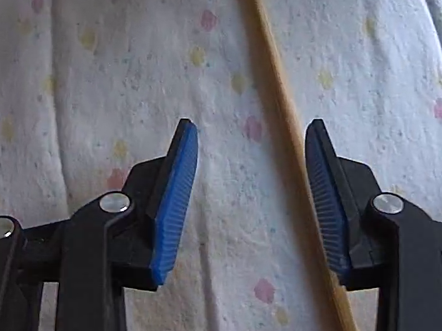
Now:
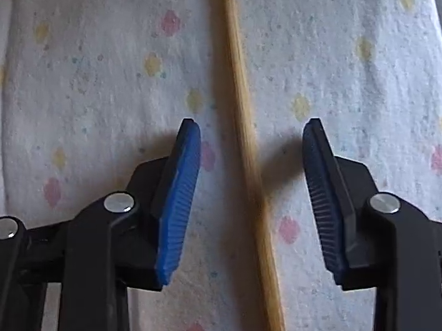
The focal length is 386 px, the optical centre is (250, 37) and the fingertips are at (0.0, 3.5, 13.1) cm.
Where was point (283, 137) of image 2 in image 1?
[314, 104]
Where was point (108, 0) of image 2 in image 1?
[149, 5]
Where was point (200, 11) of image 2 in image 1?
[233, 7]
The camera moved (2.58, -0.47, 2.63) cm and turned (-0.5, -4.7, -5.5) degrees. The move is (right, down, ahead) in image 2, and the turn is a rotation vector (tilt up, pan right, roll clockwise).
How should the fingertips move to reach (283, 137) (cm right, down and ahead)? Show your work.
Match in image 1: (314, 104)
Lens distortion: small
With the camera's turn undone = (314, 104) rotated by (0.5, 4.7, 5.5) degrees = (340, 109)
Shift in x = 340 - 283 = 57 px
Pixels from centre = 340 - 250 = 90 px
Depth = (focal length * move right - pixels from centre * move ahead) / shift = (386 * 2.58 - 90 * 2.63) / 57 = (995.88 - 236.7) / 57 = 759.18 / 57 = 13.3 cm
Right of the camera = (x - centre x) * depth / focal length = (283 - 250) * 13.3 / 386 = 1.1 cm
Down from the camera = (y - centre y) * depth / focal length = (137 - 37) * 13.3 / 386 = 3.4 cm
From the fingertips = (right, down, depth) - fingertips = (1.1, 3.4, 13.3) - (0.0, 3.5, 13.1) = (1.1, -0.1, 0.2) cm
Between the fingers? yes
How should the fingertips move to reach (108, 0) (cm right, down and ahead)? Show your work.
Match in image 1: (149, 5)
Lens distortion: small
With the camera's turn undone = (149, 5) rotated by (0.5, 4.7, 5.5) degrees = (186, -6)
Shift in x = 186 - 108 = 78 px
Pixels from centre = 186 - 250 = -64 px
Depth = (focal length * move right - pixels from centre * move ahead) / shift = (386 * 2.58 - (-64) * 2.63) / 78 = (995.88 - (-168.32)) / 78 = 1164.2 / 78 = 14.9 cm
Right of the camera ≈ -5.8 cm
Down from the camera ≈ -1.5 cm
From the fingertips = (right, down, depth) - fingertips = (-5.8, -1.5, 14.9) - (0.0, 3.5, 13.1) = (-5.8, -5.0, 1.8) cm
Between the fingers? no
